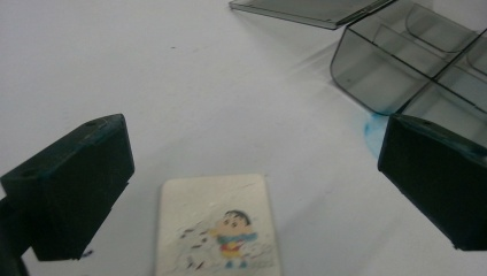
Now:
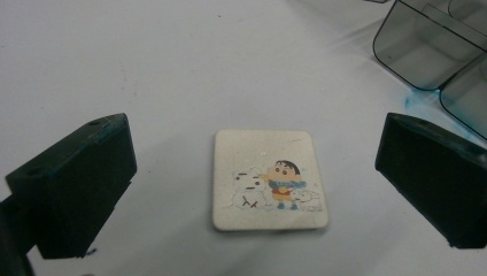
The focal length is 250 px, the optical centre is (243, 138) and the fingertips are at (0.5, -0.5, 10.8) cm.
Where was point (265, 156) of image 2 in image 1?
[214, 207]
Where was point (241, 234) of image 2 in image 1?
out of view
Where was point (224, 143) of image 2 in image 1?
[171, 195]
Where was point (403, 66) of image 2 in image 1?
[363, 89]
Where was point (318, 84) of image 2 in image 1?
[275, 117]
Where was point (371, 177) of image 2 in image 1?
[329, 219]
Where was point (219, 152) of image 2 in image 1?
[165, 207]
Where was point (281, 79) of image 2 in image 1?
[236, 115]
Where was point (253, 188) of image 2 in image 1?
[199, 246]
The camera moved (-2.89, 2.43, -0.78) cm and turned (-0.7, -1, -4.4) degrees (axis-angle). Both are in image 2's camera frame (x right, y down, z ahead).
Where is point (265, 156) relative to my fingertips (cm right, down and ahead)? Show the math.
Same point in image 1: (214, 207)
Lens distortion: small
Without the rotation = (214, 207) rotated by (0.7, 1, 4.4) degrees = (213, 201)
Parallax in x = 213 - 265 = -52 px
Pixels from centre = 213 - 243 = -30 px
Depth = (focal length · move right - pixels from centre · move ahead) / parallax = (250 · (-2.89) - (-30) · (-0.78)) / (-52) = (-722.5 - 23.4) / (-52) = -745.9 / (-52) = 14.3 cm
Right of the camera = (x - centre x) · depth / focal length = (265 - 243) · 14.3 / 250 = 1.3 cm
Down from the camera = (y - centre y) · depth / focal length = (156 - 138) · 14.3 / 250 = 1.0 cm
Offset = (right, down, depth) - fingertips = (1.3, 1.0, 14.3) - (0.5, -0.5, 10.8) = (0.8, 1.5, 3.5) cm
Would closing now pinch that exact spot? no
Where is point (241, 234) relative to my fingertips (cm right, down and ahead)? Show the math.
Same point in image 1: out of view, so can't triangulate
Depth ≈ 12.3 cm
Right of the camera = (x - centre x) · depth / focal length = (241 - 243) · 12.3 / 250 = -0.1 cm
Down from the camera = (y - centre y) · depth / focal length = (234 - 138) · 12.3 / 250 = 4.7 cm
Offset = (right, down, depth) - fingertips = (-0.1, 4.7, 12.3) - (0.5, -0.5, 10.8) = (-0.6, 5.2, 1.5) cm
Would closing now pinch that exact spot? no
